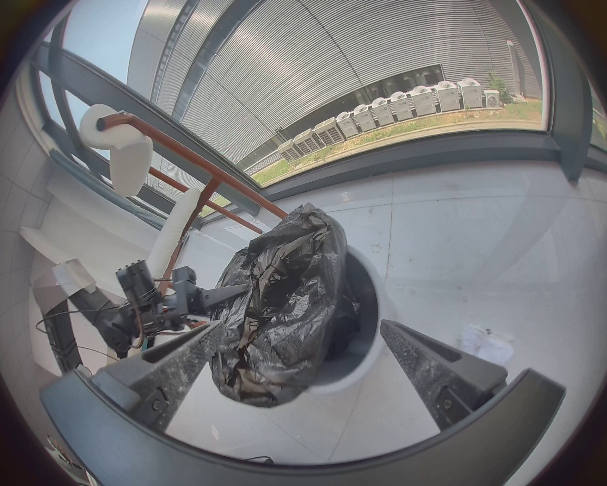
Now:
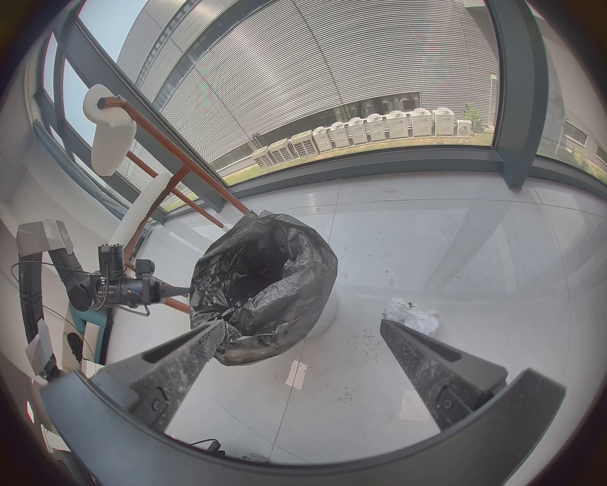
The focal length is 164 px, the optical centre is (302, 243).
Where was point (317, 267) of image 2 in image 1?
moved
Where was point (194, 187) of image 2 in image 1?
[227, 193]
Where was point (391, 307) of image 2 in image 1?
[467, 334]
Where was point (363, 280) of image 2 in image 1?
[433, 298]
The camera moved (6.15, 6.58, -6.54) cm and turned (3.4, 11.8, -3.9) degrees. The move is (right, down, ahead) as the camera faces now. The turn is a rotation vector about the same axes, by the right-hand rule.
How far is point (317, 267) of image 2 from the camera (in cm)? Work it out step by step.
In image 1: it moved, so can't triangulate
Estimated depth ≈ 22.5 cm
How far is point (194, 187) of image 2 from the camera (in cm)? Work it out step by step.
In image 1: (227, 193)
Lens distortion: too large to triangulate
Estimated depth ≈ 86.1 cm
